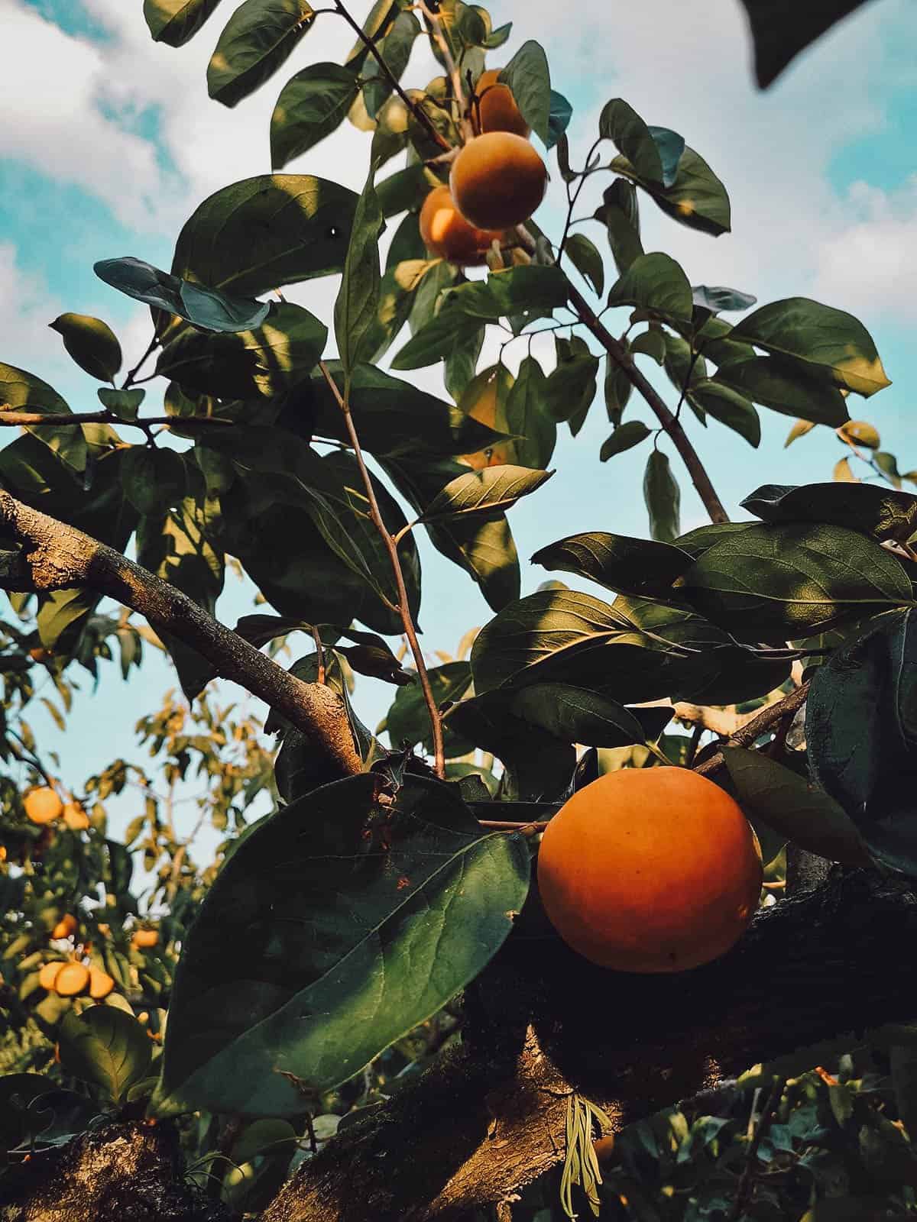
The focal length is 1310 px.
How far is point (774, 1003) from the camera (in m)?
0.448
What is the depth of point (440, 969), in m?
0.366
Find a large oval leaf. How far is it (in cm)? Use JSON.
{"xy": [334, 944], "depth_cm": 38.1}
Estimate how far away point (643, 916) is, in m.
0.396
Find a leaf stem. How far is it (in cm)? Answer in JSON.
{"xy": [395, 570], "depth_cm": 50.1}
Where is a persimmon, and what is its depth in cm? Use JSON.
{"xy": [651, 871], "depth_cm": 40.0}
